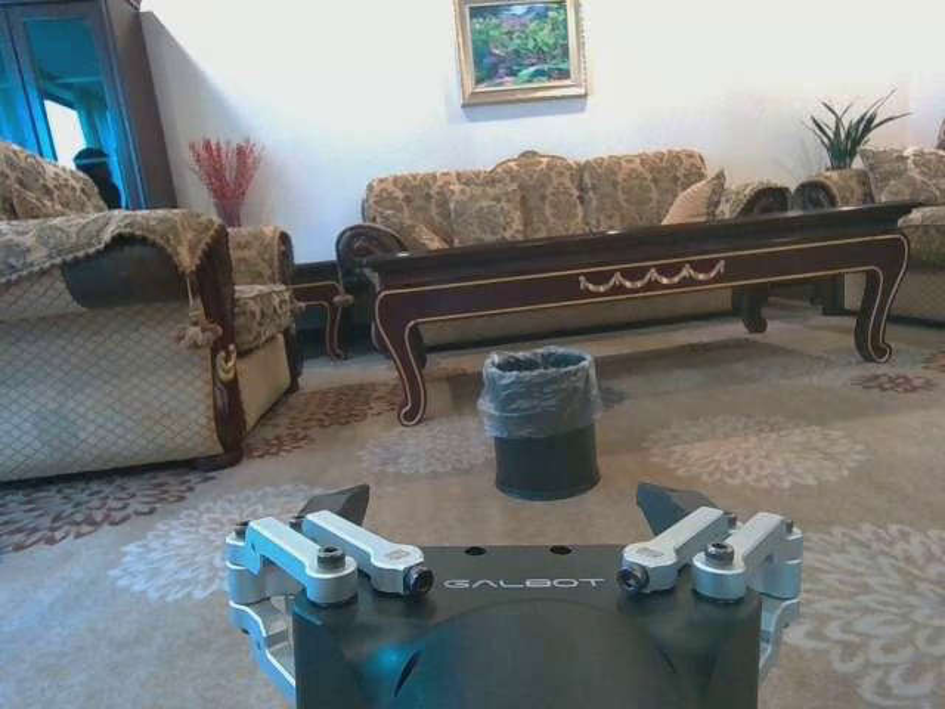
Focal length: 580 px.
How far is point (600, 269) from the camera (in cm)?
173.9
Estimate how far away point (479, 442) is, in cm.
155.6
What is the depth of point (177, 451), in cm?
149.7
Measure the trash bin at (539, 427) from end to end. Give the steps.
Actual size ≈ 33.3 cm
Opposite edges: (539, 349), (539, 498)
Size in pixels = 498 - 349 = 149 px
